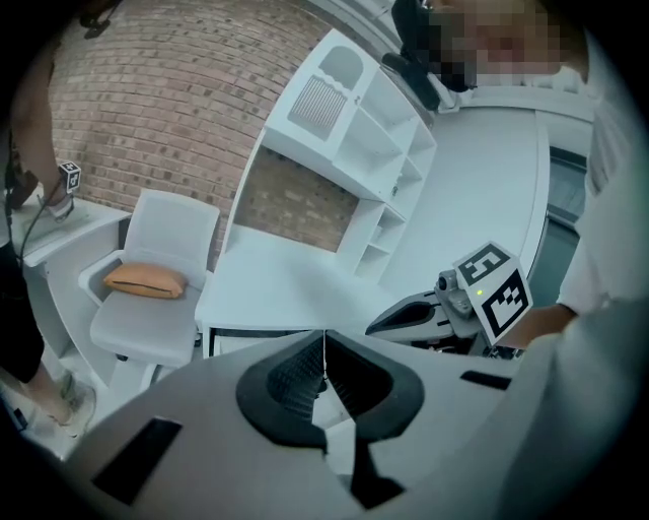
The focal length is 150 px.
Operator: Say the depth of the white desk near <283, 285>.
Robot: 52.0 centimetres or so.
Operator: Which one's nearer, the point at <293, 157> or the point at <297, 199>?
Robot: The closer one is the point at <293, 157>.
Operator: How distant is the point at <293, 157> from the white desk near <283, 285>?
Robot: About 62.3 centimetres, straight-line.
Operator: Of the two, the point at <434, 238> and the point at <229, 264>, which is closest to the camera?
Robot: The point at <229, 264>.
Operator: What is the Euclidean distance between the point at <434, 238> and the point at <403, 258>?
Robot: Best guess: 29.0 centimetres.
